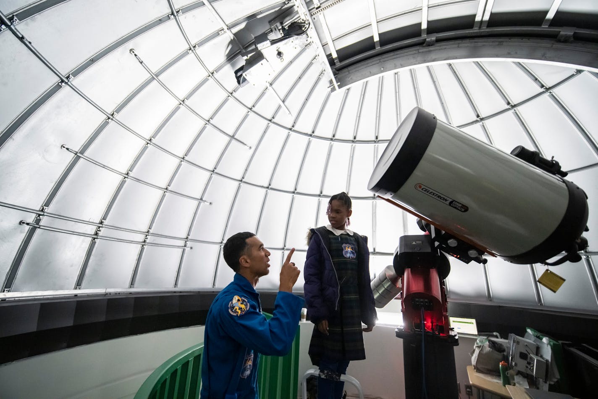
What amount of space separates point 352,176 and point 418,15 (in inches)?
190

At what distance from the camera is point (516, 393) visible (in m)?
3.09

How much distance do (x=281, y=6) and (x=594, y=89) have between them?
6827 mm

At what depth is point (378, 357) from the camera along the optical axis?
6.41 meters

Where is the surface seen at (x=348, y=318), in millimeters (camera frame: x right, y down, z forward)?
(545, 1314, 3076)

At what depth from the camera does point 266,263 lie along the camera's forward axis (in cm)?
263

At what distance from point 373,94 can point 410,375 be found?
763cm

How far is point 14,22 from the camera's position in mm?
4348

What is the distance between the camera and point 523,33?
5238 mm

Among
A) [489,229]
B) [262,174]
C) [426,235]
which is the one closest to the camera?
[489,229]

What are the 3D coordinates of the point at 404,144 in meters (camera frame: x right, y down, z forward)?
(0.99, -0.52, 2.60)

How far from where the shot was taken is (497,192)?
2518 mm

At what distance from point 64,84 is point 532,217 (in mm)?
7598

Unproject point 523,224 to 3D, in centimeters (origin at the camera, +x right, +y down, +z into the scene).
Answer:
(205, 23, 253)

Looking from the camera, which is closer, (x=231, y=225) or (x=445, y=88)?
(x=445, y=88)

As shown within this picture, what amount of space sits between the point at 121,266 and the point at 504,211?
858cm

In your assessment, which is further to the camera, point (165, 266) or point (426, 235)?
point (165, 266)

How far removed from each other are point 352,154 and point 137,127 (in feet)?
20.8

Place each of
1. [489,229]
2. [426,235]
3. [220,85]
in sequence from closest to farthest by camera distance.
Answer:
1. [489,229]
2. [426,235]
3. [220,85]

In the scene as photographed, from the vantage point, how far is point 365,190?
9586 millimetres

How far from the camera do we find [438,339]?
9.59 feet

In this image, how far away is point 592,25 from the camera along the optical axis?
4828 millimetres

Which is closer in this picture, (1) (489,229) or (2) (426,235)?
(1) (489,229)
